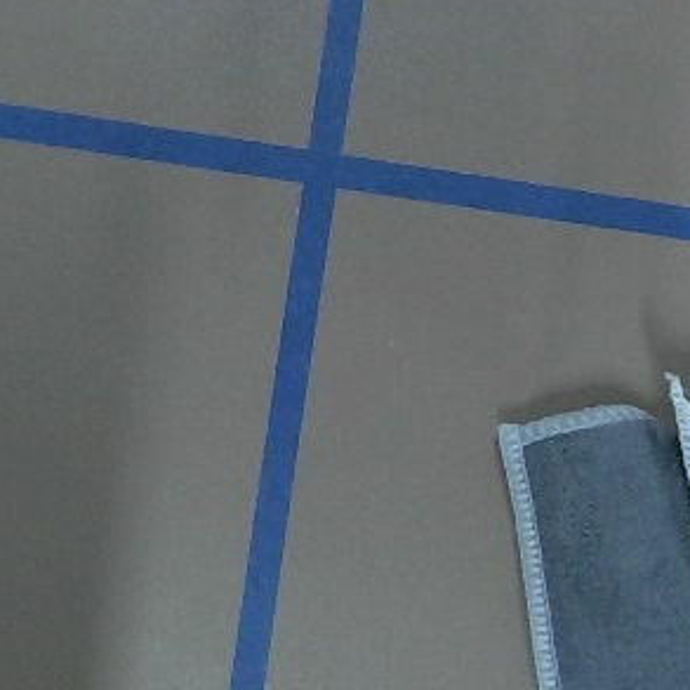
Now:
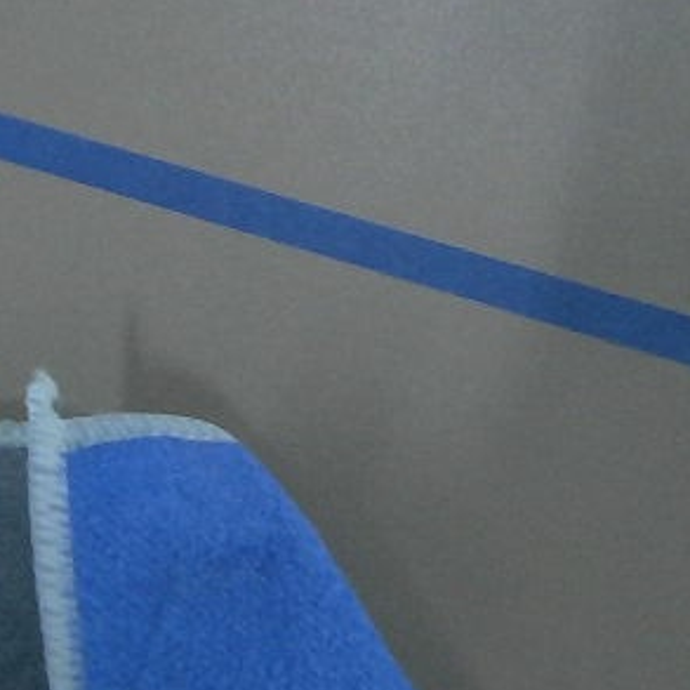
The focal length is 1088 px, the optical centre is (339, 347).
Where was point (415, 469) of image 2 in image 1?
out of view
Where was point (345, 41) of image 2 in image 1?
out of view
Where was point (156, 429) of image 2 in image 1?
out of view
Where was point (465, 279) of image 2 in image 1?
out of view
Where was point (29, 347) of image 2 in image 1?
[579, 349]
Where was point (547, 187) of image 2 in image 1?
out of view
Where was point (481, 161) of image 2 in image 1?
out of view
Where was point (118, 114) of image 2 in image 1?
[608, 168]
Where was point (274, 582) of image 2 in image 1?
out of view
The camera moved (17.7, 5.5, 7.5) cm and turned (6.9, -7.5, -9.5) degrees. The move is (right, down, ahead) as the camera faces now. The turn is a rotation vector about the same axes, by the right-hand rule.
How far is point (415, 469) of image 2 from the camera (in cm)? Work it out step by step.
In image 1: out of view, so can't triangulate
Depth ~ 23.0 cm
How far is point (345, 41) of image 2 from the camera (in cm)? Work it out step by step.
In image 1: out of view, so can't triangulate
Depth ~ 24.2 cm
